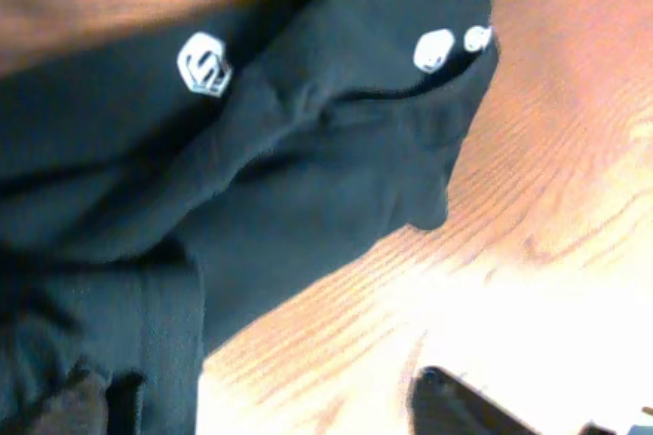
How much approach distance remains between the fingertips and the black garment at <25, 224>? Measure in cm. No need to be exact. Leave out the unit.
6
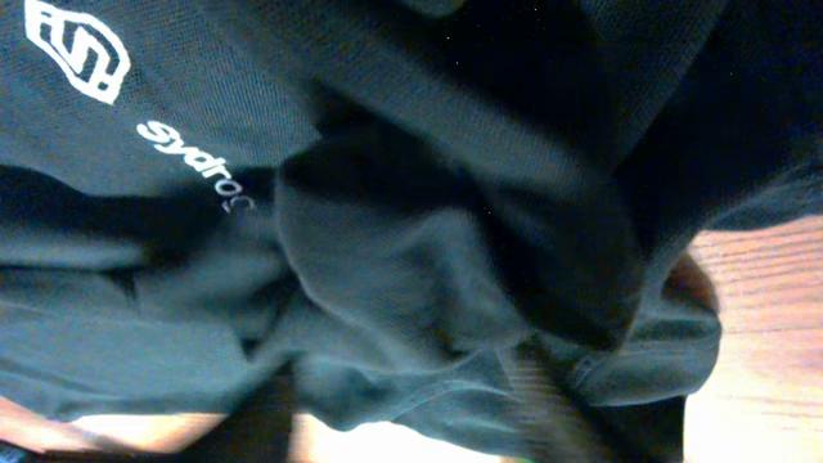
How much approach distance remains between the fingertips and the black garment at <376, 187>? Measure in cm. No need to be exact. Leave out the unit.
3
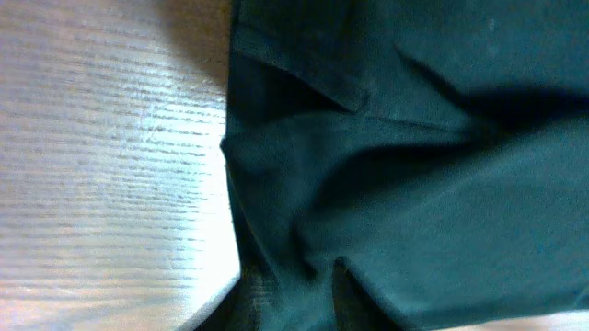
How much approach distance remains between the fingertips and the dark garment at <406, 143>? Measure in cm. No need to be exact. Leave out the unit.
6
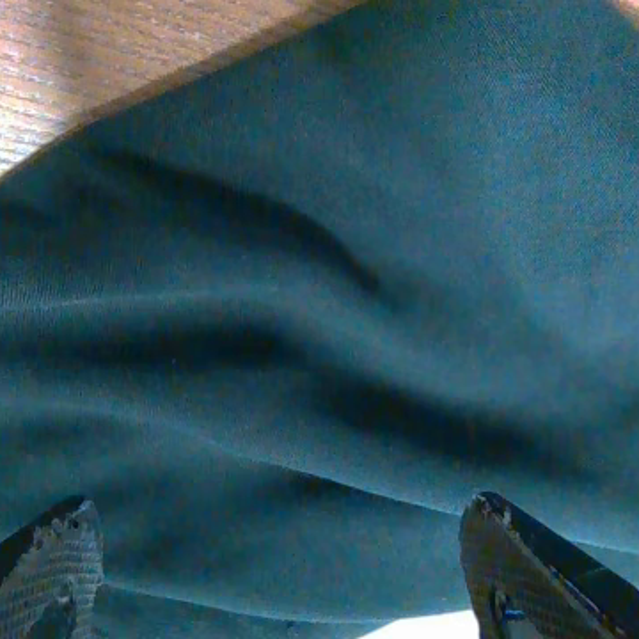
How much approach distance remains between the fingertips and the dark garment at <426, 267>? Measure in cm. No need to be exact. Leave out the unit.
12
